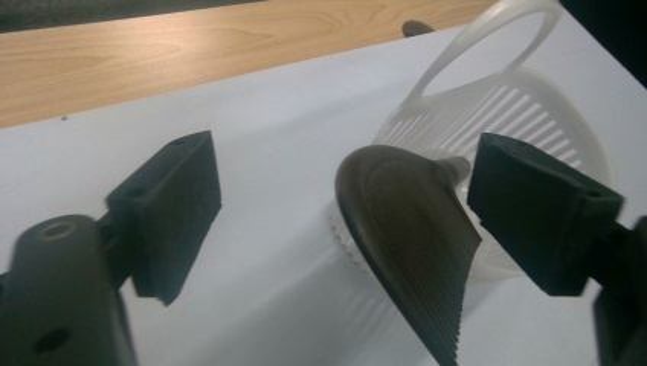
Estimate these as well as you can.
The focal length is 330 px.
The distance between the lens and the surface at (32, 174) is 18 cm.
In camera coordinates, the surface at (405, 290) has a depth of 7 cm.
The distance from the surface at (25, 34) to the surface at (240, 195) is 21 cm.
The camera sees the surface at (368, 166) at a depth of 9 cm.
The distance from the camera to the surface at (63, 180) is 18 cm.
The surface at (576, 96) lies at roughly 37 cm from the camera.
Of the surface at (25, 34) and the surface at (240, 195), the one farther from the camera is the surface at (25, 34).
